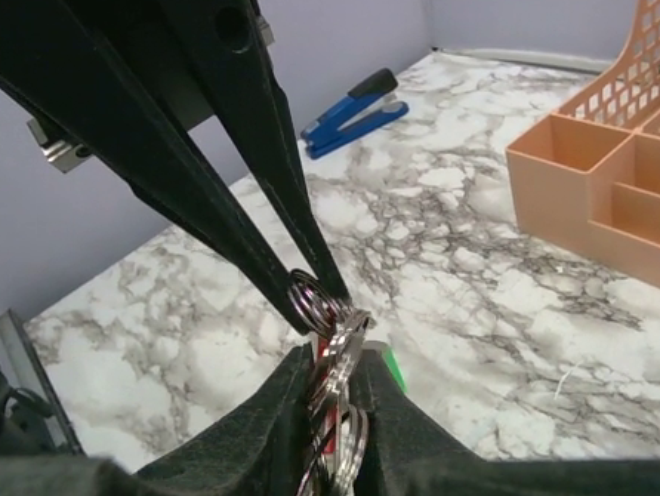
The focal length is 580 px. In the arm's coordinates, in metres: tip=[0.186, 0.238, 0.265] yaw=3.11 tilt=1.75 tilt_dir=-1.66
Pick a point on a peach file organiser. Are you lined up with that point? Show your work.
Peach file organiser: at (628, 178)
Where the gripper would land, going straight down: (332, 359)
Gap right in the picture ~ 0.183 m
Gap up in the picture ~ 0.314 m
Picture right, in the arm's axes = (cos(yaw), sin(yaw)) = (cos(3.11), sin(3.11)) = (-1.000, 0.032)
Picture up, in the arm's axes = (-sin(yaw), cos(yaw)) = (-0.032, -1.000)
Move = gap right * picture right + gap up * picture up = 0.183 * (-1.000, 0.032) + 0.314 * (-0.032, -1.000) = (-0.193, -0.308) m
New position = tip + move = (0.186, 0.238) + (-0.193, -0.308) = (-0.007, -0.070) m
Distance to move = sqrt((-0.193)**2 + (-0.308)**2) = 0.363 m
Lined up (within 0.02 m)? 0.363 >= 0.02, so no
